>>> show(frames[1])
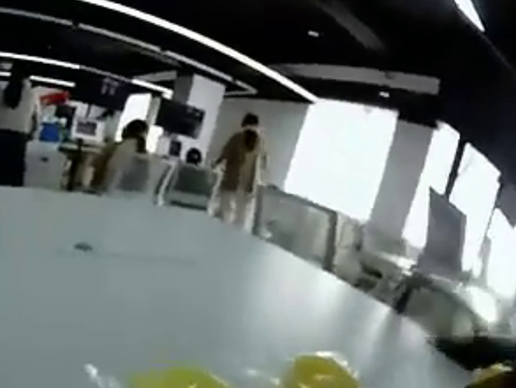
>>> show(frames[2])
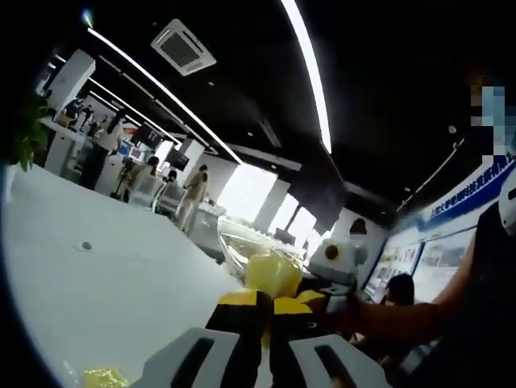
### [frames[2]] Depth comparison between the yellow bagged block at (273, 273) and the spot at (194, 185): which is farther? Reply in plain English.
The spot at (194, 185) is more distant.

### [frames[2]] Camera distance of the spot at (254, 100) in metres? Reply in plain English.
That's 2.424 m.

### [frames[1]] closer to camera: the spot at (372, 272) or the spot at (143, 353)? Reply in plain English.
The spot at (143, 353) is closer.

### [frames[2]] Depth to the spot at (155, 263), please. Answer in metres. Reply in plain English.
Maybe 0.495 m.

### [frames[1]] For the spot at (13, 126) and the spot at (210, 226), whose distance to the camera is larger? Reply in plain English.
It would be the spot at (13, 126).

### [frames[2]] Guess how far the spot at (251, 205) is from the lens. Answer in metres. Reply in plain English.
Around 4.724 m.

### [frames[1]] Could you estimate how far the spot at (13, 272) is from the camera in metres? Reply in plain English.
It's roughly 0.386 m from the lens.

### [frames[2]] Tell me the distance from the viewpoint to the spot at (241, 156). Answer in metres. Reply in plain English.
I'd estimate 4.976 m.

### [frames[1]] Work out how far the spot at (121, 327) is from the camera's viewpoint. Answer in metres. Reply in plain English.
That's 0.355 m.

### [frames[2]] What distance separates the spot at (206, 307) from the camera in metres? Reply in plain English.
Around 0.452 m.

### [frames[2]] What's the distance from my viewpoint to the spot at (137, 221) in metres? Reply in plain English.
Close to 0.695 m.

